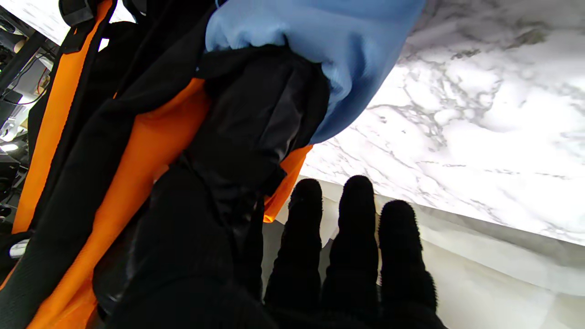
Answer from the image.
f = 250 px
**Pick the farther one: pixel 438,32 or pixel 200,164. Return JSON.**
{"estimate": "pixel 438,32"}

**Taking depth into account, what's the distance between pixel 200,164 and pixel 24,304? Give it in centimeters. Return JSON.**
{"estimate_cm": 10.2}

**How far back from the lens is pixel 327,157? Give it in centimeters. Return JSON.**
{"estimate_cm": 41.8}

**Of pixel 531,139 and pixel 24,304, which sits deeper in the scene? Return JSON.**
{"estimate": "pixel 531,139"}

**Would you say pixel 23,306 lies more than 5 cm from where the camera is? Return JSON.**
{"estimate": true}

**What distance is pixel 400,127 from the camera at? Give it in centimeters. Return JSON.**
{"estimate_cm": 23.7}

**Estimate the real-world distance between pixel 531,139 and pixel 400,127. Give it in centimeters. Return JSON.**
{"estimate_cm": 9.3}

